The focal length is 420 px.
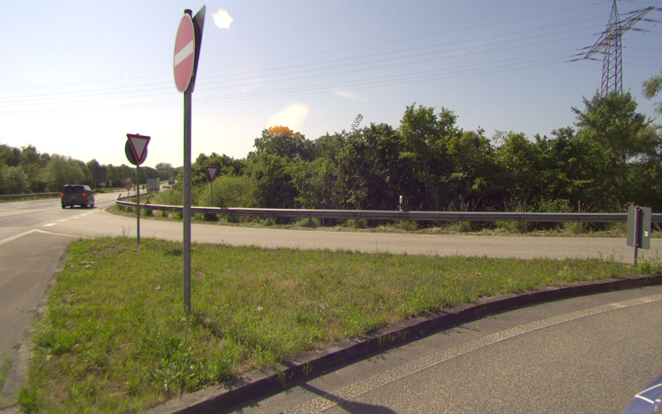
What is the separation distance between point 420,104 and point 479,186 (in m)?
5.21

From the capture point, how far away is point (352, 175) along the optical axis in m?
22.5

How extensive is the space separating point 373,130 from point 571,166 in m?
11.3

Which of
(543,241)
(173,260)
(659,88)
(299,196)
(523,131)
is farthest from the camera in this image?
(659,88)

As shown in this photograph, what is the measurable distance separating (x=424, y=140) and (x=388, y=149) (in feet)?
9.45

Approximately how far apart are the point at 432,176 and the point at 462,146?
7.14ft

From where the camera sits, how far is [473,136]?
22044 mm

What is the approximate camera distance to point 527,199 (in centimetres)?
2387

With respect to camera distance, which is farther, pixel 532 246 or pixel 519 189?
pixel 519 189

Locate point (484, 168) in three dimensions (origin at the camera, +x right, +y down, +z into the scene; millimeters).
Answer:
(7947, -1938, 21762)

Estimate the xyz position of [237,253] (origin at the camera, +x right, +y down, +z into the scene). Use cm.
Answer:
(-204, 97, 901)

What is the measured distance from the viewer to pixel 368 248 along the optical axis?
11037 millimetres

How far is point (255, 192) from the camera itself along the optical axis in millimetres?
30400

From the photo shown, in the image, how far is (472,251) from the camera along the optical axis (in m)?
10.6

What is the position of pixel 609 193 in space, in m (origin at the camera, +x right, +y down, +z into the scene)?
(16.99, -0.84, 26.07)

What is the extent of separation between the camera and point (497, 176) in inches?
846

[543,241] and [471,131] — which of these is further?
[471,131]

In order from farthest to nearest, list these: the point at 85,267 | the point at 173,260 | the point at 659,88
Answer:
the point at 659,88 → the point at 173,260 → the point at 85,267

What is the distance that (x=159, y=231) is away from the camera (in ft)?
49.7

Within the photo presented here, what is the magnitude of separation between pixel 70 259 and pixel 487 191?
64.9ft

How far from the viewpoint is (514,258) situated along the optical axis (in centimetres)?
864

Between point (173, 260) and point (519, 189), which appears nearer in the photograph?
point (173, 260)

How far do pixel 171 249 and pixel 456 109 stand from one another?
52.2ft
